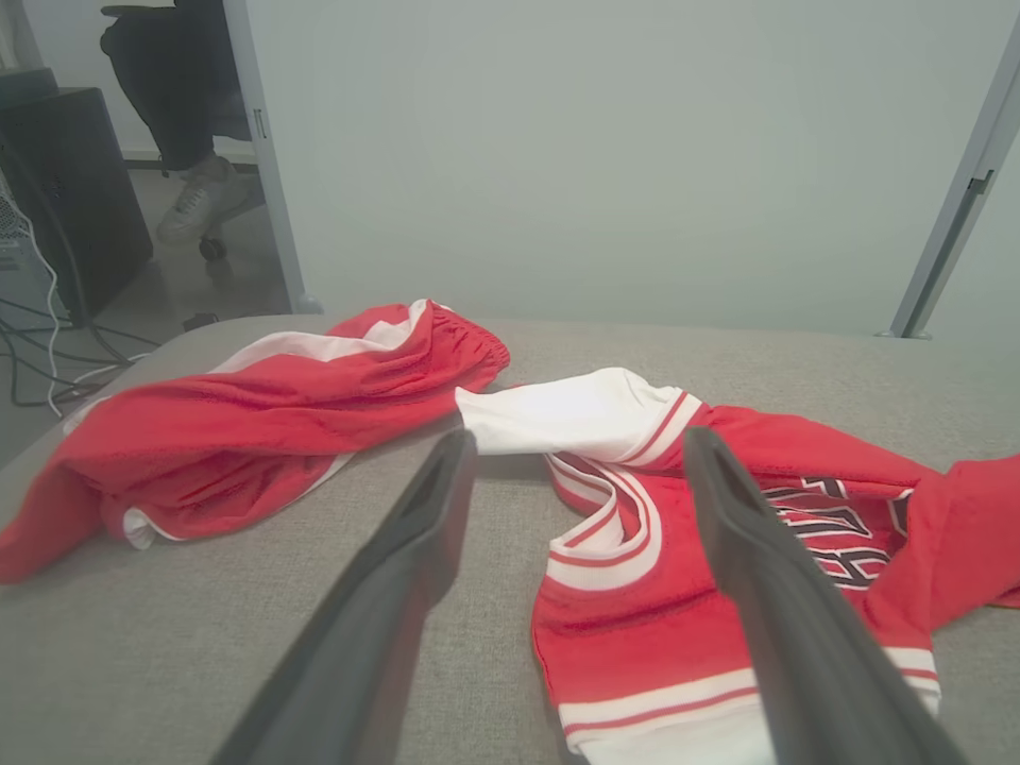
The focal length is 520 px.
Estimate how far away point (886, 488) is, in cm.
28.6
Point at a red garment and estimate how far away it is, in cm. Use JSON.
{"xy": [200, 449], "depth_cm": 24.5}
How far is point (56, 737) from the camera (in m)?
0.196
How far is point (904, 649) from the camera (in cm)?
22.1
